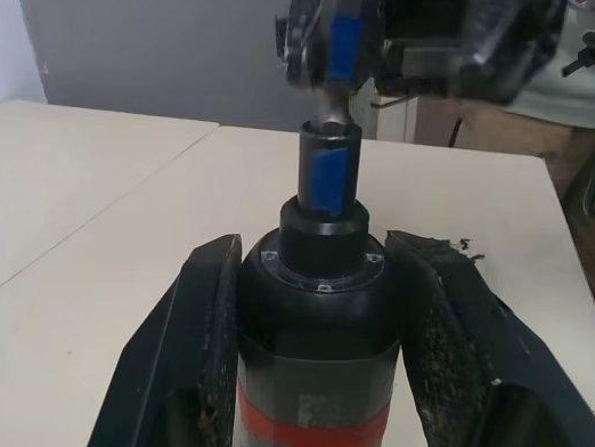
[request] Tell me: the spot at pixel <363, 372> or the spot at pixel <543, 189>, which is nearer the camera?
[reply] The spot at pixel <363, 372>.
[request] Need depth of the spot at pixel <424, 260> from the camera.
[reply] Around 79 millimetres.
[request] Determine whether the spot at pixel <165, 315> is located at a distance greater than 100 millimetres from the camera. Reply YES or NO.
[reply] NO.
[request] Tell me the distance between the camera and the spot at pixel <449, 265>.
[reply] Around 77 millimetres.
[request] Which is the closer of the two, the spot at pixel <263, 396> or the spot at pixel <179, 354>?
[reply] The spot at pixel <179, 354>.
